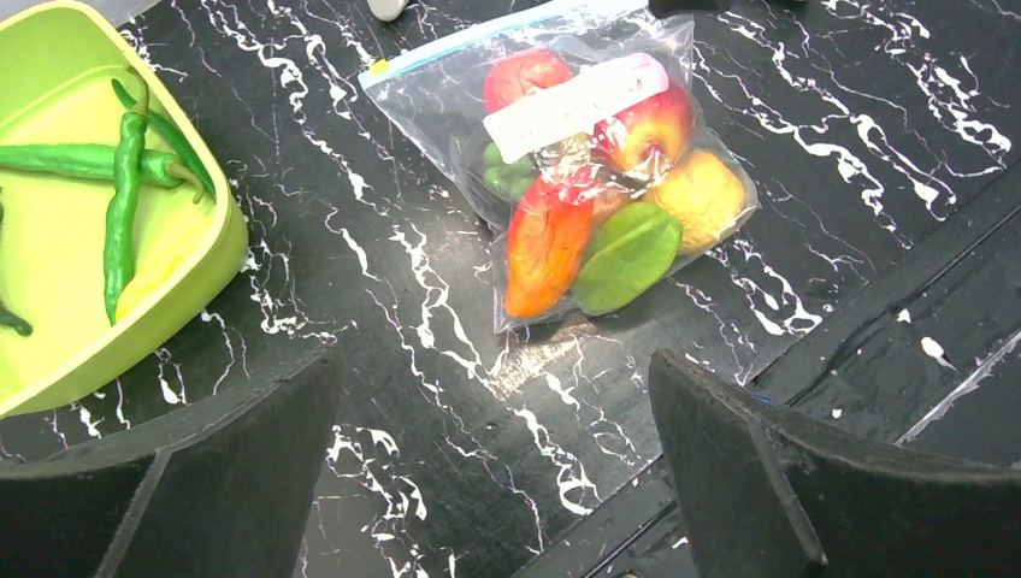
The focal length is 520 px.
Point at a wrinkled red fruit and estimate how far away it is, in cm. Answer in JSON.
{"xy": [533, 71], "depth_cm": 37.5}
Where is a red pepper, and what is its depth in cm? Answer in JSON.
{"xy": [550, 223], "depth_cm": 34.8}
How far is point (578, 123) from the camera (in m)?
0.346
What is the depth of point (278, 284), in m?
0.459
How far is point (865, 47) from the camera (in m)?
0.474
